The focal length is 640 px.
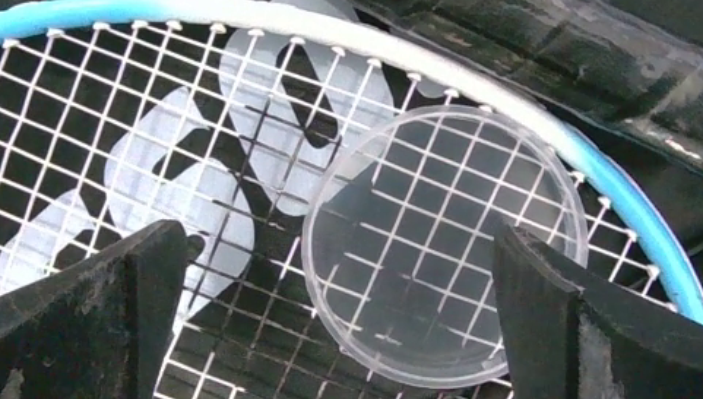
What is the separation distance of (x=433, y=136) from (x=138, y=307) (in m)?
0.080

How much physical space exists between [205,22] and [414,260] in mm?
78

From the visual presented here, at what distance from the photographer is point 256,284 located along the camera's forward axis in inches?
6.58

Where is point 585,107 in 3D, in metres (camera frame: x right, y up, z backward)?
(0.051, 0.020, -0.137)

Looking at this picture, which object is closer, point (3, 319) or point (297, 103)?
point (3, 319)

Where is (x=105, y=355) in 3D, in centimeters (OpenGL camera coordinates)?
(-4.0, -2.6, -10.6)

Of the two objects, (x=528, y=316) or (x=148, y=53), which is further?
(x=148, y=53)

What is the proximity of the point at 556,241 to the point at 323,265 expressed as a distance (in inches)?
2.31

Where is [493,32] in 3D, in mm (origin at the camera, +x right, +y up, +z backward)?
(30, 36, -134)

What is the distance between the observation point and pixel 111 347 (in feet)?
0.358

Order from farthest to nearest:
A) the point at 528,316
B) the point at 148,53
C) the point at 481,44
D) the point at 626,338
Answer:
the point at 148,53, the point at 481,44, the point at 528,316, the point at 626,338

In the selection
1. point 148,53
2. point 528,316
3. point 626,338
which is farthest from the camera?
point 148,53

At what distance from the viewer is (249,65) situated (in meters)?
0.157

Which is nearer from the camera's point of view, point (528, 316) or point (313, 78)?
point (528, 316)

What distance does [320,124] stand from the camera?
6.34 inches

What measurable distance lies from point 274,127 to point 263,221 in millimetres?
24

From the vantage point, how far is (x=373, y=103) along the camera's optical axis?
159mm

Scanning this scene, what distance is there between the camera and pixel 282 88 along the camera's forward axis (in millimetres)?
159

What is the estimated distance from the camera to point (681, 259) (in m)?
0.156

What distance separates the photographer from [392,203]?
0.162 meters

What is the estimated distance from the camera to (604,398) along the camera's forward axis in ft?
0.262

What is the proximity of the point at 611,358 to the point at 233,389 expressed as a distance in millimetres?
114

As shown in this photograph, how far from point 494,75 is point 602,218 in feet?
0.155
